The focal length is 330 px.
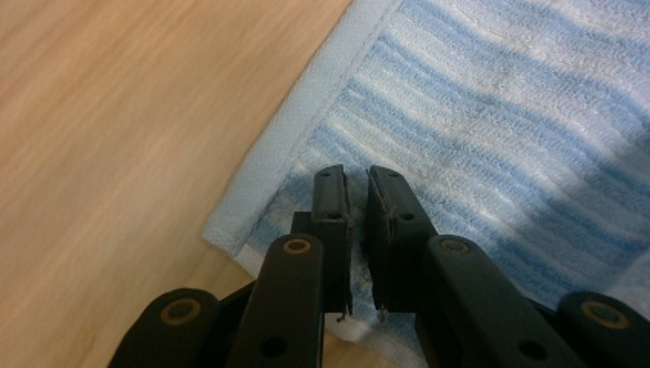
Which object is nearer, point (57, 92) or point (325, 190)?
point (325, 190)

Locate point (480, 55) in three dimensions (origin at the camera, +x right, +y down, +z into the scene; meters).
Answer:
(0.055, -0.045, 0.117)

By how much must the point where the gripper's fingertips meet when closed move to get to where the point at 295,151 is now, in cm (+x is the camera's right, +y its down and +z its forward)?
(-2.0, -1.9, 0.1)

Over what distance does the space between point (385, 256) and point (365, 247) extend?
0.019m

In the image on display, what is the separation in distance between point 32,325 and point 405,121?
143mm

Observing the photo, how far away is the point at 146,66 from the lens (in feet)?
0.373

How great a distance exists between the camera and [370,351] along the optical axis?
0.330 feet

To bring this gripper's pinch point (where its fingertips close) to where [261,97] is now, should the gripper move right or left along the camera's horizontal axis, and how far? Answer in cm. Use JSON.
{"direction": "left", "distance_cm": 3.2}

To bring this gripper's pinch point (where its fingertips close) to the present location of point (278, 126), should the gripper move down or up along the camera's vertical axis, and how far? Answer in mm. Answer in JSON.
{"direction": "up", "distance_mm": 27}

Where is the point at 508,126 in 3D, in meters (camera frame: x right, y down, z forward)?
(0.063, -0.020, 0.114)

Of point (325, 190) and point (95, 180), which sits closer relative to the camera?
point (325, 190)

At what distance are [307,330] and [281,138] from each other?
7.5cm

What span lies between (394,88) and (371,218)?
51 millimetres

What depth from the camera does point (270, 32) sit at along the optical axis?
4.53 inches

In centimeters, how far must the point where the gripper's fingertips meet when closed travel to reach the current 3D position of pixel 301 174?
2.1

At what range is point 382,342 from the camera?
0.100m

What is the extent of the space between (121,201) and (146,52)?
52 millimetres

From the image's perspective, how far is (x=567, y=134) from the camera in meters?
0.114

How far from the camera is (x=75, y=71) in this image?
11.3cm

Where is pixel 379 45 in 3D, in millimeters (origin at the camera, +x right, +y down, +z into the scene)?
(19, -49, 117)

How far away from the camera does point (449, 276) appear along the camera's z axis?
0.061 m

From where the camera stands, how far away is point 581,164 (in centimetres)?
11.5

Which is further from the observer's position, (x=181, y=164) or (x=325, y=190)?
(x=181, y=164)

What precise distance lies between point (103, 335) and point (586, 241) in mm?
169

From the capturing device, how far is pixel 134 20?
0.114m
